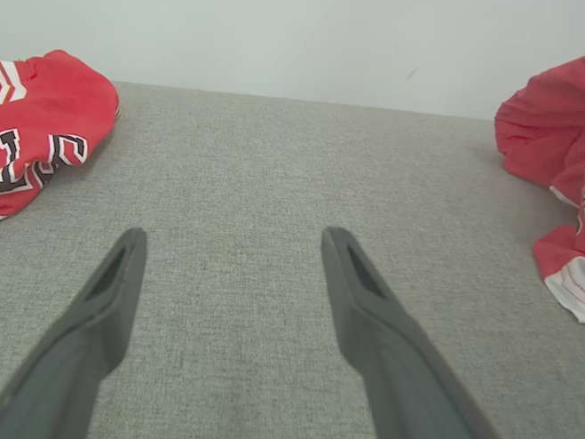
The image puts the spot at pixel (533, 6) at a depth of 62.0 cm.
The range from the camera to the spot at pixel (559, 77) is 32.3 cm.
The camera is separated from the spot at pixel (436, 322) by 22.8 cm.
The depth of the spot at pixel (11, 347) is 17.0 cm.
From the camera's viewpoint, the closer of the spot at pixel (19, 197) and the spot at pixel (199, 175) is the spot at pixel (19, 197).
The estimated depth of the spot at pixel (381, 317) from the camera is 8.2 cm.
